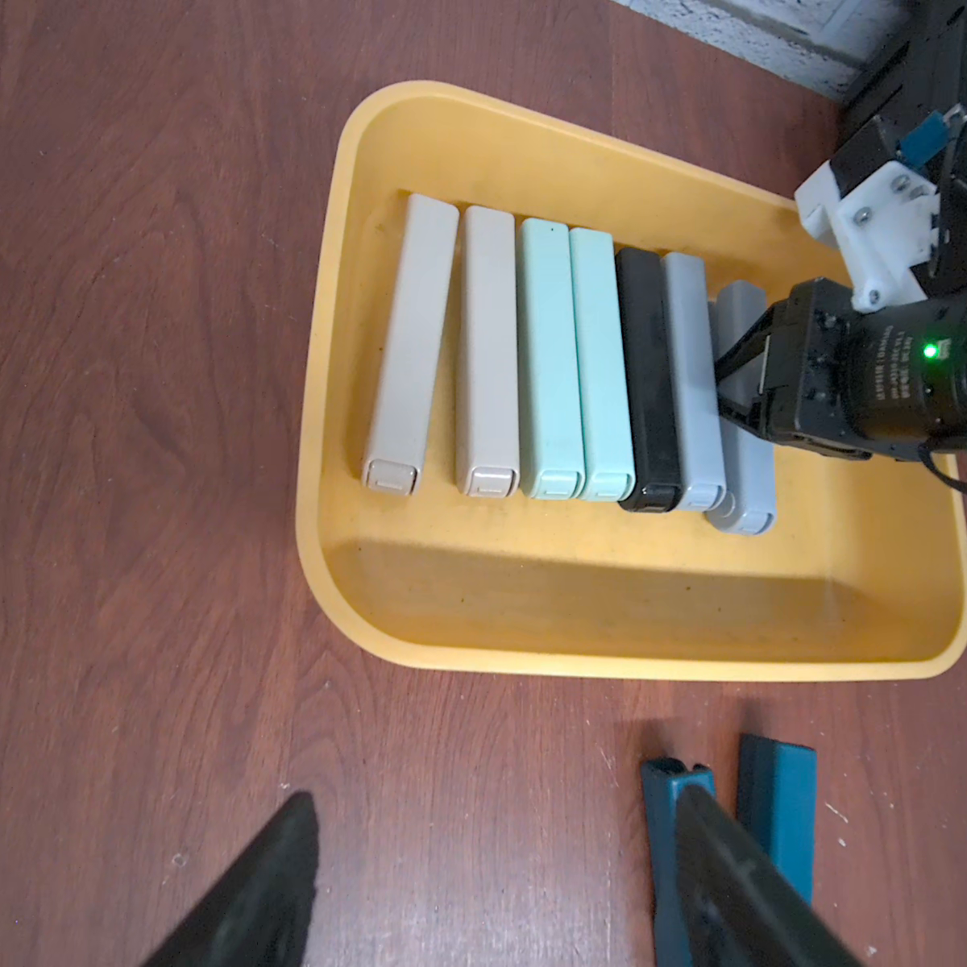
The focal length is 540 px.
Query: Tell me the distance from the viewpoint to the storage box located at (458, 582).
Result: 27.6 centimetres
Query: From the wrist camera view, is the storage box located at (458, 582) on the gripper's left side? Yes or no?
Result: yes
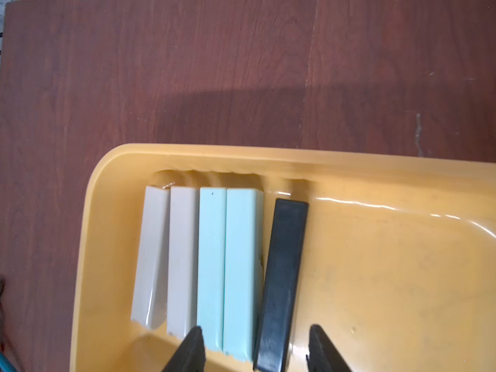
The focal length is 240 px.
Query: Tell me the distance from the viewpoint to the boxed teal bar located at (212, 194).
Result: 21.3 centimetres
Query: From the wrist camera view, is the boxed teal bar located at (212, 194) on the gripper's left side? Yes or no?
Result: yes
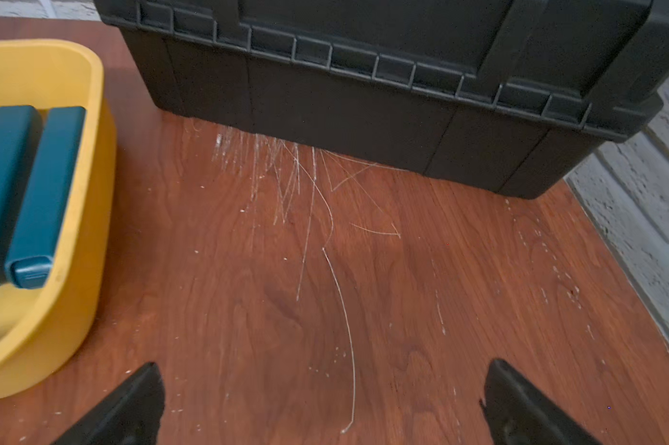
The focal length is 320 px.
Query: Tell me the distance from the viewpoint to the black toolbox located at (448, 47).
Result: 21.1 centimetres
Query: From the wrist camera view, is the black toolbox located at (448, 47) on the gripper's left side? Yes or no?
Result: no
